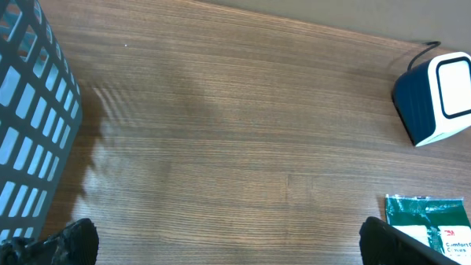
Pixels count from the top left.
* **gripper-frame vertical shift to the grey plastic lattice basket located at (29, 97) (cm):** 1.1 up
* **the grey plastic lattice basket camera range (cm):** 21.7
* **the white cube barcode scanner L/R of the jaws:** right
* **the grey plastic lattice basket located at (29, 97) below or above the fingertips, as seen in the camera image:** above
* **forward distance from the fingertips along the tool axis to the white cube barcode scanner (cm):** 28.0
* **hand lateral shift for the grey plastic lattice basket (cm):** 17.2 left
